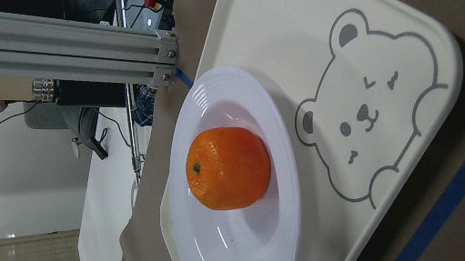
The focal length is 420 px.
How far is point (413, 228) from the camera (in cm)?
24.0
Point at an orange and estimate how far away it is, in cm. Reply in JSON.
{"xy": [227, 159], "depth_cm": 32.9}
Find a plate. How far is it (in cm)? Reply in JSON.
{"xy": [236, 253], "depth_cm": 39.7}
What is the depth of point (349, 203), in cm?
27.9
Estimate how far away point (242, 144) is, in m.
0.34
